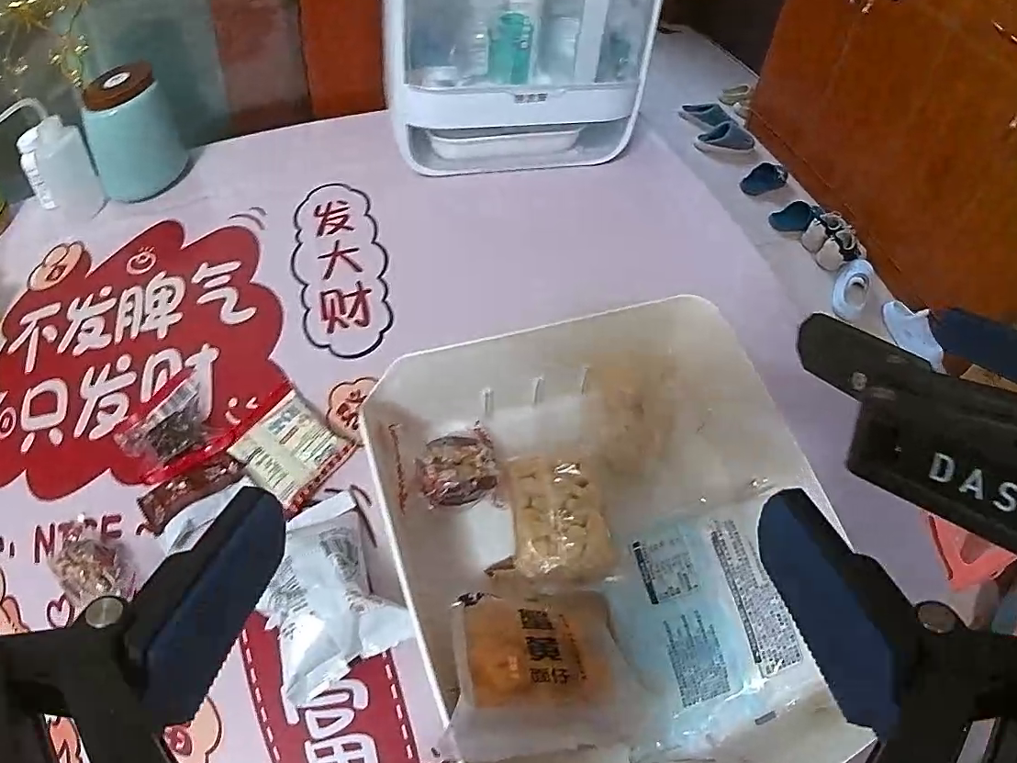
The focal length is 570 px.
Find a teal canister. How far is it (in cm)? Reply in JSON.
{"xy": [135, 134], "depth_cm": 46.5}
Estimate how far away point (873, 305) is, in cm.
155.1
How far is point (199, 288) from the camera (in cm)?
45.5
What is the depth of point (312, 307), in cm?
45.4
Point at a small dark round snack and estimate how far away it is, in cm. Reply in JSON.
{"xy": [456, 469], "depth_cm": 34.7}
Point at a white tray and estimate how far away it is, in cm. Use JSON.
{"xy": [429, 373], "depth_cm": 34.2}
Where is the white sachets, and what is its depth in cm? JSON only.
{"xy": [328, 584], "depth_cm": 27.6}
